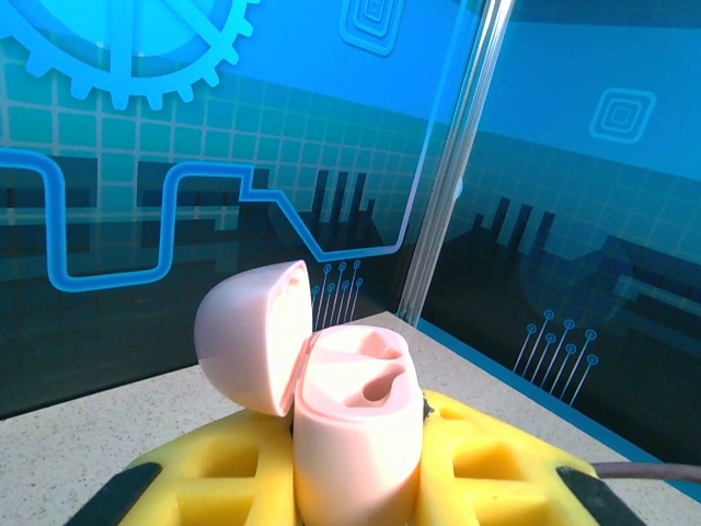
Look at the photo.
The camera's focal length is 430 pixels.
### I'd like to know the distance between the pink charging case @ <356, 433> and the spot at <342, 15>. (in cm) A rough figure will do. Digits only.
63

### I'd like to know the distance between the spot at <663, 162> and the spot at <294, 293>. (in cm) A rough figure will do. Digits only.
73

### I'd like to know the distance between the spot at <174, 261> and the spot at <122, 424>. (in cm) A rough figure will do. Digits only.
20

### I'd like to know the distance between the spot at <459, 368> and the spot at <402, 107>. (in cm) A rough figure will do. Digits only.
47

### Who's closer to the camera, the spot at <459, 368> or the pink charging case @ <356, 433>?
pink charging case @ <356, 433>

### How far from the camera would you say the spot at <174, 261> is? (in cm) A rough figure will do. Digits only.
54

